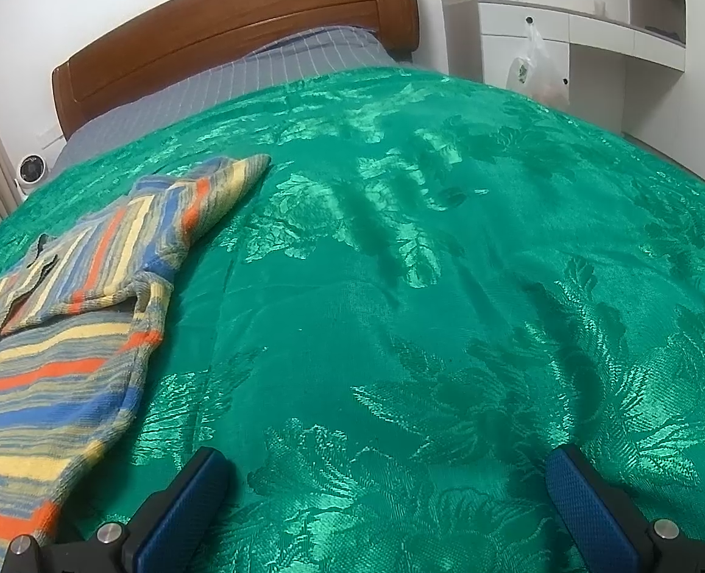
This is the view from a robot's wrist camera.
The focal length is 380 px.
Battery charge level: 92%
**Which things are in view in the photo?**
Bed, headboard, bedspread, striped garment, plastic bag, white furniture with drawers, gripper fingers.

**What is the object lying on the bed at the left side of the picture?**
A striped knitted garment.

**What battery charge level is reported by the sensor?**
The reported battery charge level is 92%.

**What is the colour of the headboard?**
The headboard is brown.

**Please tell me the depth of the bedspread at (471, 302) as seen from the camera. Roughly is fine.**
13 cm

